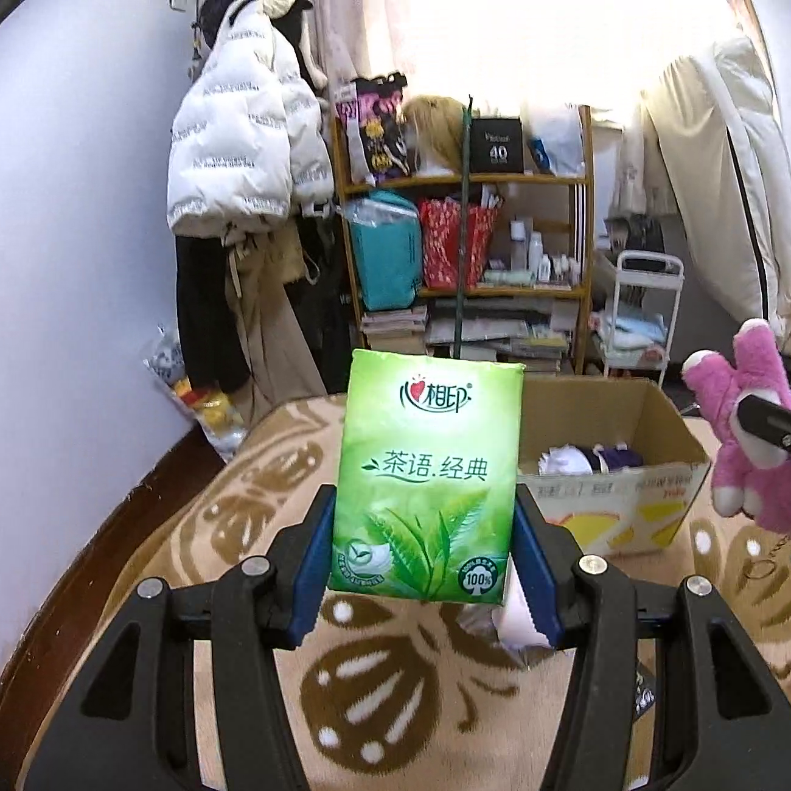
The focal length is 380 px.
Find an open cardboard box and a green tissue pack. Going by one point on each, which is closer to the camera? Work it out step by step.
Open cardboard box: at (661, 426), depth ≈ 32.2 cm
Green tissue pack: at (426, 475), depth ≈ 10.0 cm
Compare the depths: 10.0 < 32.2
Answer: green tissue pack
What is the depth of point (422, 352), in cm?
111.4
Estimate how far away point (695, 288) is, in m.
1.084
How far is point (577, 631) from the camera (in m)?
0.061
